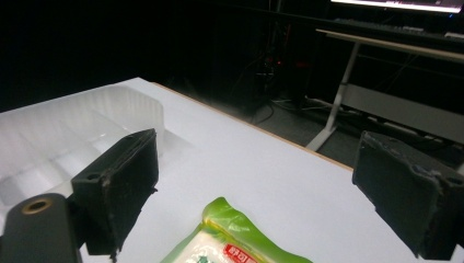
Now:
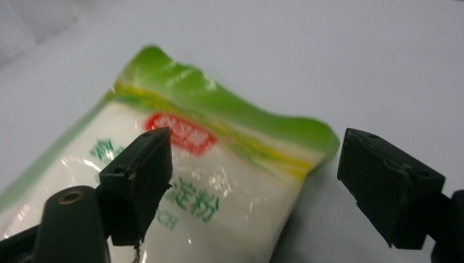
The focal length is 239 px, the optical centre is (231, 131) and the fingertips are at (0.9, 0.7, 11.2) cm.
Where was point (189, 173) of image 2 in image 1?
out of view
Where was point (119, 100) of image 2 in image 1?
[206, 232]
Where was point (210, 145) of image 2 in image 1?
out of view
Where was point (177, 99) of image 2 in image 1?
[235, 234]
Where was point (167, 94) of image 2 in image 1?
[230, 230]
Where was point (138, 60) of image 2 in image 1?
[213, 204]
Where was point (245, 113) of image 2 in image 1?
[270, 249]
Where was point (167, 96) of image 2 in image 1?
[230, 232]
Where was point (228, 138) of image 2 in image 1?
out of view
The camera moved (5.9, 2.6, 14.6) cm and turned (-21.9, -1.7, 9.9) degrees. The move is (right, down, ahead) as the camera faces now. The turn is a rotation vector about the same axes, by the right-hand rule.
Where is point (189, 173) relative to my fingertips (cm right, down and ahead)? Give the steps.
Same point in image 1: out of view, so can't triangulate
Depth ≈ 11.0 cm
Right of the camera = (x − centre x) × depth ÷ focal length = (189 − 231) × 11.0 ÷ 239 = -1.9 cm
Down from the camera = (y − centre y) × depth ÷ focal length = (173 − 131) × 11.0 ÷ 239 = 1.9 cm
Offset = (right, down, depth) − fingertips = (-1.9, 1.9, 11.0) − (0.9, 0.7, 11.2) = (-2.8, 1.2, -0.2) cm
Between the fingers? maybe
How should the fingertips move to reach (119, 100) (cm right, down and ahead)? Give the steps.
Same point in image 1: (206, 232)
Lens distortion: small
With the camera's turn undone = (206, 232) rotated by (21.9, 1.7, -9.9) degrees = (224, 137)
Shift in x = 224 − 119 = 105 px
Pixels from centre = 224 − 231 = -7 px
Depth = (focal length × move right − pixels from centre × move ahead) ÷ shift = (239 × 5.9 − (-7) × 14.6) ÷ 105 = (1410.1 − (-102.2)) ÷ 105 = 1512.3 ÷ 105 = 14.4 cm
Right of the camera = (x − centre x) × depth ÷ focal length = (119 − 231) × 14.4 ÷ 239 = -6.7 cm
Down from the camera = (y − centre y) × depth ÷ focal length = (100 − 131) × 14.4 ÷ 239 = -1.9 cm
Offset = (right, down, depth) − fingertips = (-6.7, -1.9, 14.4) − (0.9, 0.7, 11.2) = (-7.6, -2.6, 3.2) cm
Between the fingers? no
